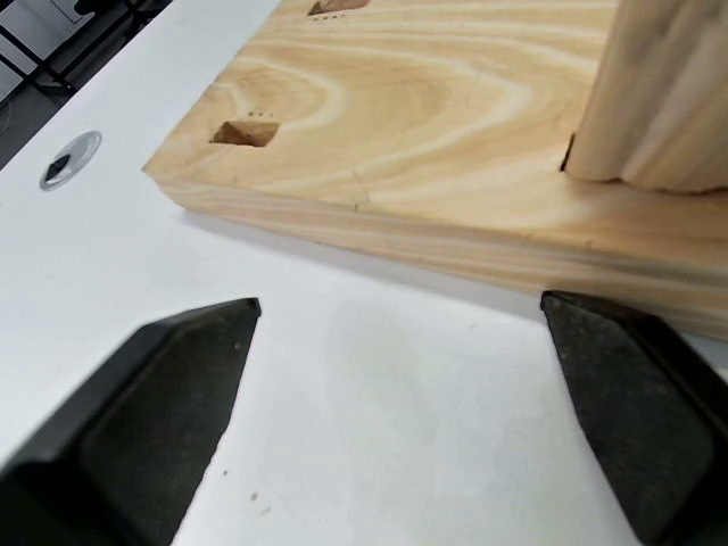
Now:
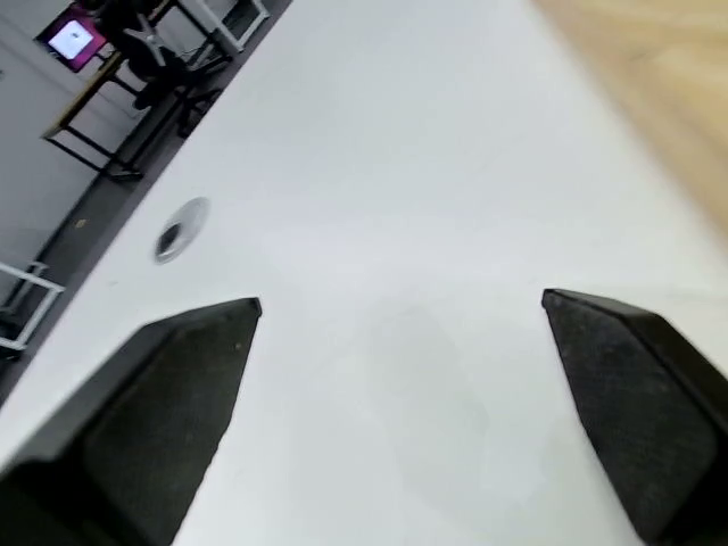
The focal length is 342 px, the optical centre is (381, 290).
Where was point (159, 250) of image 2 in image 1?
[47, 177]
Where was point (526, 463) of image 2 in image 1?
[264, 374]
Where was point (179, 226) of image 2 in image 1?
[69, 157]
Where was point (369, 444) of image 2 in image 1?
hidden
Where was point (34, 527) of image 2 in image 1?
on the gripper
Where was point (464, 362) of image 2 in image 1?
hidden
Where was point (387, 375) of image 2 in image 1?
hidden
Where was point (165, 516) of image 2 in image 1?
on the gripper
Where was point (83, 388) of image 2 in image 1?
on the gripper
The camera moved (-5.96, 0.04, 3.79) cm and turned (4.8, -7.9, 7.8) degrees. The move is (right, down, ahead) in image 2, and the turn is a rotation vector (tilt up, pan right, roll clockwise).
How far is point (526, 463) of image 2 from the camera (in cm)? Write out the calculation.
Same point in image 1: (264, 374)
Lens distortion: small
Without the rotation = (264, 374) rotated by (-4.8, 7.9, -7.8) degrees = (326, 414)
Shift in x = 326 - 526 = -200 px
Pixels from centre = 326 - 381 = -55 px
Depth = (focal length · move right - pixels from centre · move ahead) / shift = (342 · (-5.96) - (-55) · 3.79) / (-200) = (-2038.32 - (-208.45)) / (-200) = -1829.87 / (-200) = 9.1 cm
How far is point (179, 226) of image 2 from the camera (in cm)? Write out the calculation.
Same point in image 1: (69, 157)
Lens distortion: small
Without the rotation = (69, 157) rotated by (-4.8, 7.9, -7.8) degrees = (141, 236)
Shift in x = 141 - 179 = -38 px
Pixels from centre = 141 - 381 = -240 px
Depth = (focal length · move right - pixels from centre · move ahead) / shift = (342 · (-5.96) - (-240) · 3.79) / (-38) = (-2038.32 - (-909.6)) / (-38) = -1128.72 / (-38) = 29.7 cm
